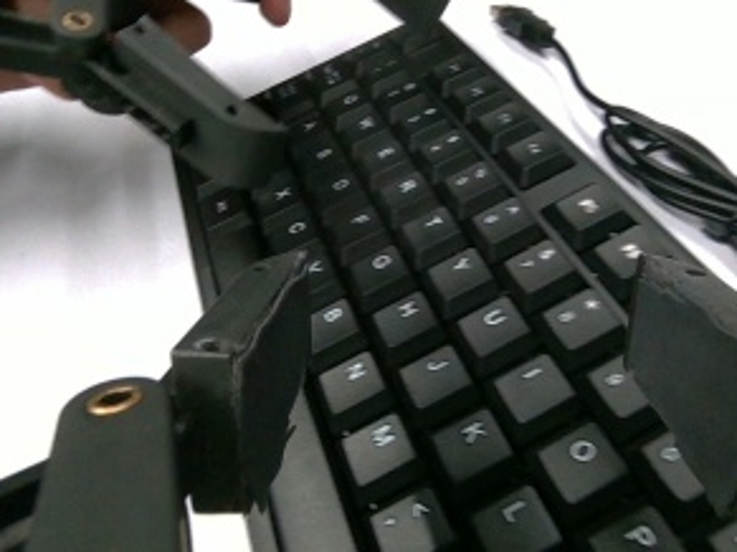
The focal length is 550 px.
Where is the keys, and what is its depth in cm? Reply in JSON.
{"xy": [449, 287], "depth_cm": 14.9}
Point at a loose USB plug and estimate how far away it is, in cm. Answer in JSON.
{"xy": [525, 21], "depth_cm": 23.9}
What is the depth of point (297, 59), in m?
0.274
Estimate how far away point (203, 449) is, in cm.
6.2
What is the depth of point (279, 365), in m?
0.074
